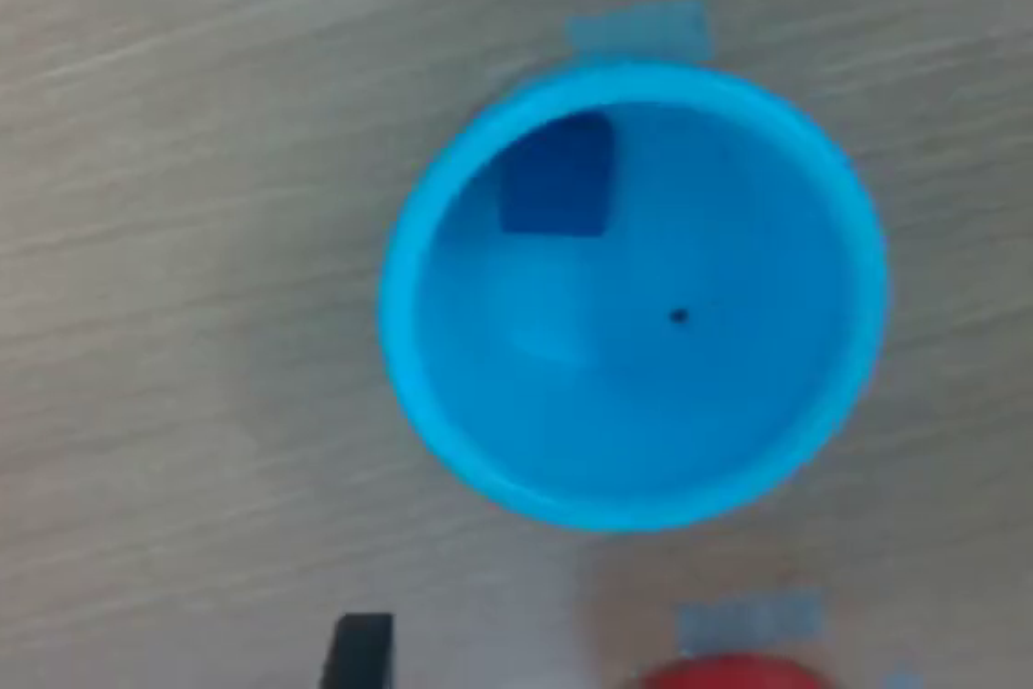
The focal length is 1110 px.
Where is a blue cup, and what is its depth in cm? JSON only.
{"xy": [631, 295], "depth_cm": 29.5}
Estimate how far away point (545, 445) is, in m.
0.257
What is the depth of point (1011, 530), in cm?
32.1
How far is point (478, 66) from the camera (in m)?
0.279
